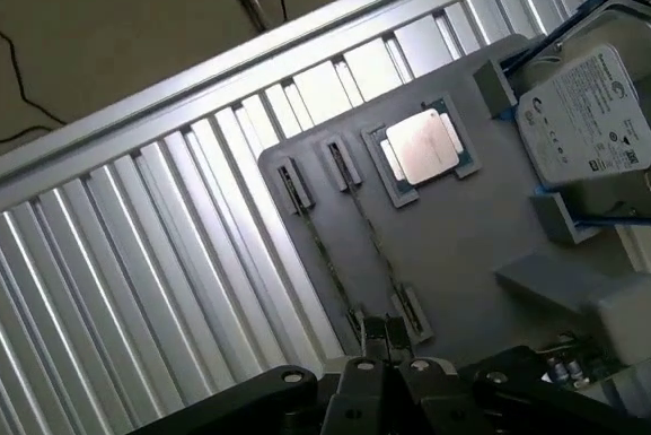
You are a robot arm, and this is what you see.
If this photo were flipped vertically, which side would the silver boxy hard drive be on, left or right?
right
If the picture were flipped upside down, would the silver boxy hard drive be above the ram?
no
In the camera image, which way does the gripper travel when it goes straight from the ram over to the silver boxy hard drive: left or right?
right
